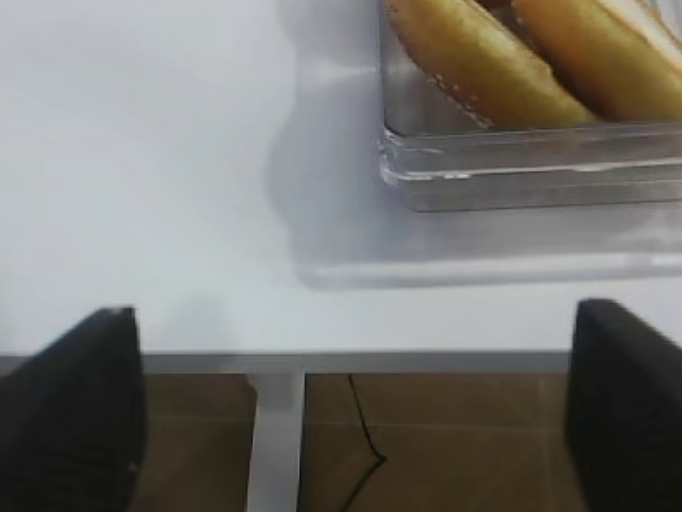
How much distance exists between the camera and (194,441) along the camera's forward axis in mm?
1039

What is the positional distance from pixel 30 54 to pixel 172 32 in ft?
0.208

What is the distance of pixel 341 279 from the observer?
300 mm

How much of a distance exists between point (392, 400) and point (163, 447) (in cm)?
28.1

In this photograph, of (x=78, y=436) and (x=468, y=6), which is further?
(x=468, y=6)

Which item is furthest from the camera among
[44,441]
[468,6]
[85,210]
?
[85,210]

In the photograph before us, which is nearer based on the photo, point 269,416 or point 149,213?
point 149,213

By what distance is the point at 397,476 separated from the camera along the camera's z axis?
3.243ft

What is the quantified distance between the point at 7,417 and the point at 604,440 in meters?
0.070

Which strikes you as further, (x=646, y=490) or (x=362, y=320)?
(x=362, y=320)

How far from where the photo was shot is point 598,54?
253mm

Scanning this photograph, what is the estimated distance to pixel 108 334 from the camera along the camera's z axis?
0.108m

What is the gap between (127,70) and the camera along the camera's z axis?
363 millimetres

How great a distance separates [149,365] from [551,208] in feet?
0.504

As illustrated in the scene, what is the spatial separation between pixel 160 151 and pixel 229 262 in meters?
0.062

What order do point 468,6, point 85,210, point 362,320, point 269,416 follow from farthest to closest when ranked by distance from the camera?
point 269,416
point 85,210
point 362,320
point 468,6

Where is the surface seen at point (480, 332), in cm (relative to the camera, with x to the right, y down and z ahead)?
(4.6, 2.6, 28.5)

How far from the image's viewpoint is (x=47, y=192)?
332 mm

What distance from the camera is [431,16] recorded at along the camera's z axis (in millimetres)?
258

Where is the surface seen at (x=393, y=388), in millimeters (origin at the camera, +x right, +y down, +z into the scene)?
(64, 161, 1046)

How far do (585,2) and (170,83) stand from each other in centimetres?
17.9

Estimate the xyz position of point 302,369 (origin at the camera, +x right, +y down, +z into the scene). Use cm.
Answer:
(-1.3, 3.9, 29.7)

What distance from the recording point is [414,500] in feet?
3.192
